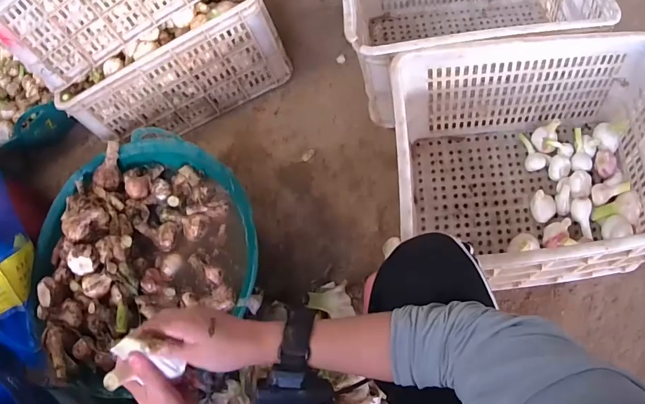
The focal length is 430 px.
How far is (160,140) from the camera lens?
2.777 feet

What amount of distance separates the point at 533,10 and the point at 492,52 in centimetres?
52.5

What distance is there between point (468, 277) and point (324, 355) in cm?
16.9

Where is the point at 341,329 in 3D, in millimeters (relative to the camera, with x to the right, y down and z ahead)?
(21, 119, 392)

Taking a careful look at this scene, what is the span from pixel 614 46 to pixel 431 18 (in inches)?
21.78

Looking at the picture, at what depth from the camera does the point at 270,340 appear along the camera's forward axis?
0.379m

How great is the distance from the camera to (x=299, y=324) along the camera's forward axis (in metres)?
0.388

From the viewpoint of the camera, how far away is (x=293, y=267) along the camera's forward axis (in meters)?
0.897

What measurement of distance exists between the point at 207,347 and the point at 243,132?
743 millimetres

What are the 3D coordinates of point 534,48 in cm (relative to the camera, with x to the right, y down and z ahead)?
(37.5, -24.3, 64.4)

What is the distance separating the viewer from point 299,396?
361 millimetres

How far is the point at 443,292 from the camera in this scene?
425 mm

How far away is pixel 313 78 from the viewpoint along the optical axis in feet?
3.544

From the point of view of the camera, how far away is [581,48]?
25.23 inches

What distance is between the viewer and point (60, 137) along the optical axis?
1.125 metres

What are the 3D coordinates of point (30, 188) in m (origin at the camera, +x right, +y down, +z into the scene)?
(-0.923, -0.019, 1.155)
